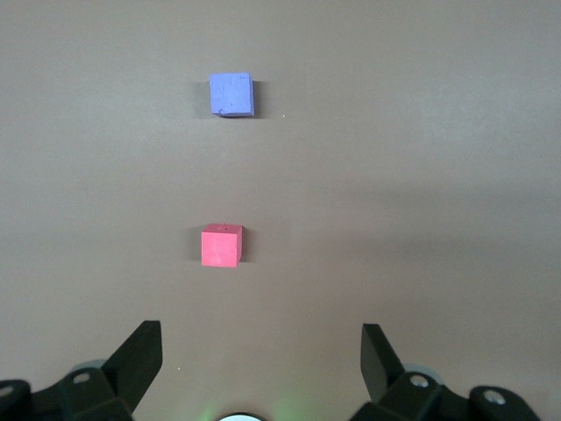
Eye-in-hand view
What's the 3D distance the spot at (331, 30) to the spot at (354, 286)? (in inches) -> roughly 17.6 inches
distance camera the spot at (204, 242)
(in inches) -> roughly 22.3 inches
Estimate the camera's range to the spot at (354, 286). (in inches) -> roughly 25.1 inches
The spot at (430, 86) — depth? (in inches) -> roughly 22.3 inches
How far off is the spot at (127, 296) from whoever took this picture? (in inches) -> roughly 25.6 inches
